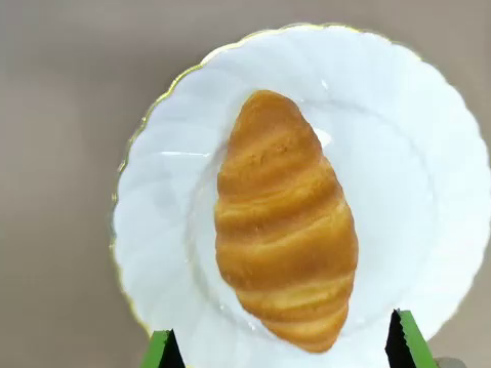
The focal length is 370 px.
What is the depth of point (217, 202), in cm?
17.2
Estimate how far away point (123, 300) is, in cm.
21.0
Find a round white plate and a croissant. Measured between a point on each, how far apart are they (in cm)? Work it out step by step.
Round white plate: pixel (406, 150), depth ≈ 18.7 cm
Croissant: pixel (285, 226), depth ≈ 15.6 cm
Gap in the image plane ≈ 8.0 cm
Depth gap = 18.7 - 15.6 = 3.1 cm
Straight-line distance = √(gap in the image plane² + depth gap²) = √(8.0² + 3.1²) = 8.6 cm
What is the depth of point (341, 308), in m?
0.187
